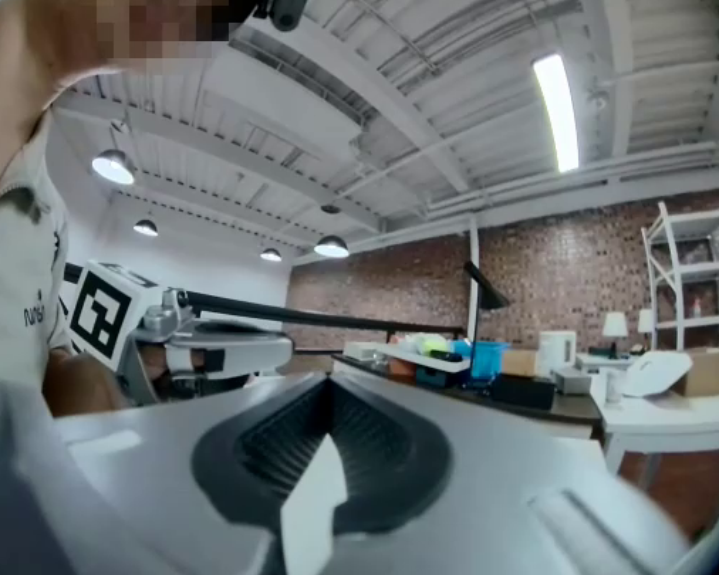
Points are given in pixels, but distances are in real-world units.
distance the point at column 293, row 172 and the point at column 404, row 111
roughly 194.0 centimetres

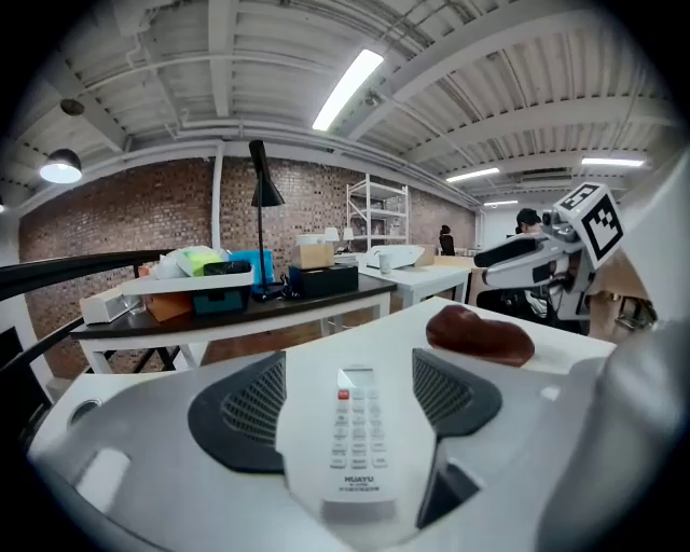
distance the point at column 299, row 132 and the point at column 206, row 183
roughly 154.2 centimetres

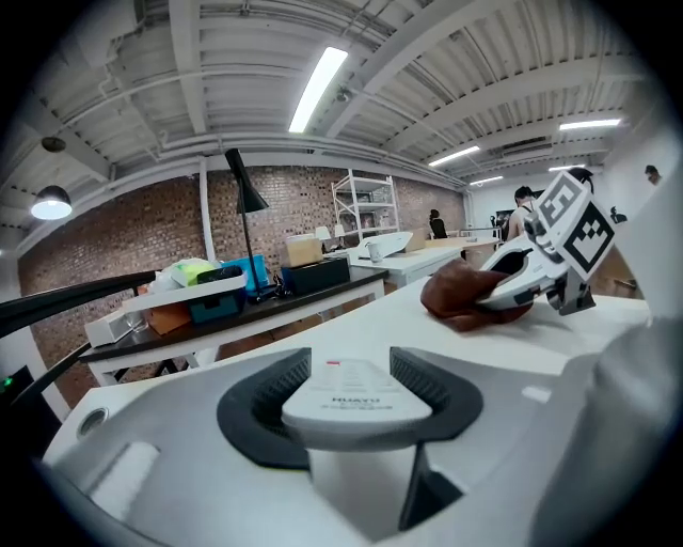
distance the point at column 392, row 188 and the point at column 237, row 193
roughly 269.9 centimetres

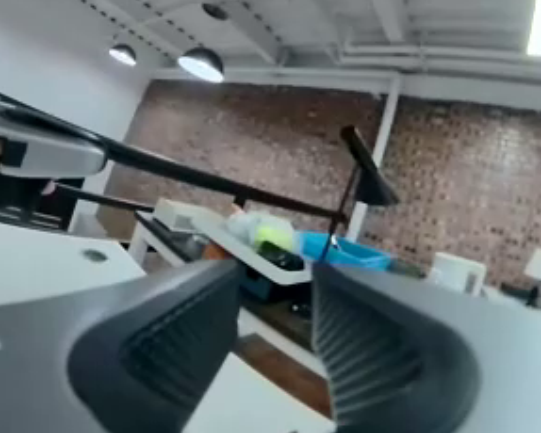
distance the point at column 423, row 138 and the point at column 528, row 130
roughly 100.2 centimetres

